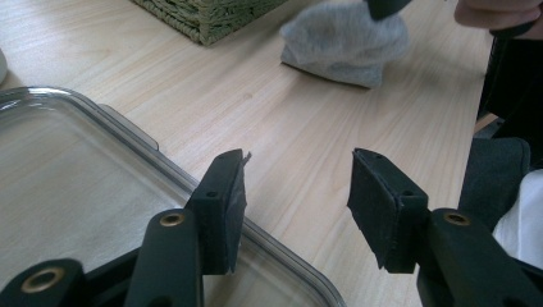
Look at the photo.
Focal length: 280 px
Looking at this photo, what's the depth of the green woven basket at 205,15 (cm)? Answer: Depth: 18.2 cm.
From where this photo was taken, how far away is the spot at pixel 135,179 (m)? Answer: Close to 0.135 m.
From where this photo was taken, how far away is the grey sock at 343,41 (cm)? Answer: 16.6 cm from the camera.
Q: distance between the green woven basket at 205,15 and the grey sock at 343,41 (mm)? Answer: Best guess: 91 mm.
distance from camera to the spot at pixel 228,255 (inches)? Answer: Somewhere near 3.0 in.
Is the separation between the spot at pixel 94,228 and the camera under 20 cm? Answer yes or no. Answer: yes
